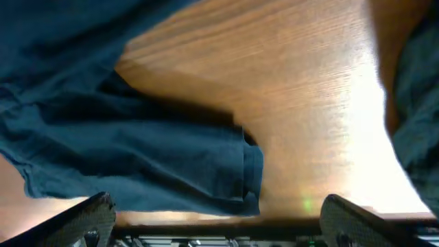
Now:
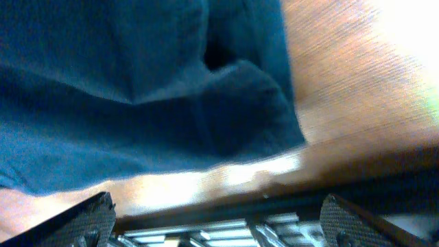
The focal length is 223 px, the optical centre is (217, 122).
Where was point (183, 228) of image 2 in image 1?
[184, 237]
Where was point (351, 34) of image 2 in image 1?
[278, 186]
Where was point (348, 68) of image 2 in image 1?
[276, 193]
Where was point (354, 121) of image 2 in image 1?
[276, 207]
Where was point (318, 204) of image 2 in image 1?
[258, 234]
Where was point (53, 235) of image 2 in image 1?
on the gripper
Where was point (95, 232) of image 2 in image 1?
on the gripper
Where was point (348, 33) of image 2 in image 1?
[278, 186]
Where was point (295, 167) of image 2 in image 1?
[252, 217]
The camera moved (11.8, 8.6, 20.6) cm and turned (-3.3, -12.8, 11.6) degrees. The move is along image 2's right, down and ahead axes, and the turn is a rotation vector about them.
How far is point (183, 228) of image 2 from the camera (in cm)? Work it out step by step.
Match in image 1: (184, 237)
Lens distortion: small
With the camera's turn undone = (184, 237) rotated by (3.3, 12.8, -11.6) degrees = (256, 221)
Disparity in x = 256 − 183 = 73 px
Pixels from centre = 256 − 217 = 39 px
Depth = (focal length × move right − pixels from centre × move ahead) / disparity = (223 × 11.8 − 39 × 20.6) / 73 = (2631.4 − 803.4) / 73 = 1828 / 73 = 25.0 cm
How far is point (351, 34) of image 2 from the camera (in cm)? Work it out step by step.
Match in image 1: (278, 186)
Lens distortion: small
With the camera's turn undone = (278, 186) rotated by (3.3, 12.8, -11.6) degrees = (346, 158)
Disparity in y = 158 − 34 = 124 px
Pixels from centre = 158 − 122 = 36 px
Depth = (focal length × move down − pixels from centre × move ahead) / disparity = (223 × 8.6 − 36 × 20.6) / 124 = (1917.8 − 741.6) / 124 = 1176.2 / 124 = 9.5 cm
